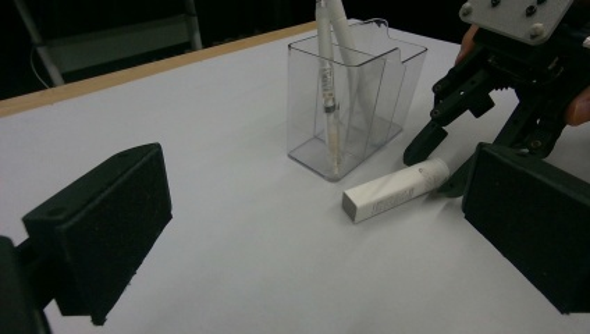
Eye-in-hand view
- If you cut the picture in two and binned the half without the tube, which half, right or left, did you bin?
- Left.
- Would the tube be on the left or right hand side of a person looking over the camera's shoulder?
- Right.
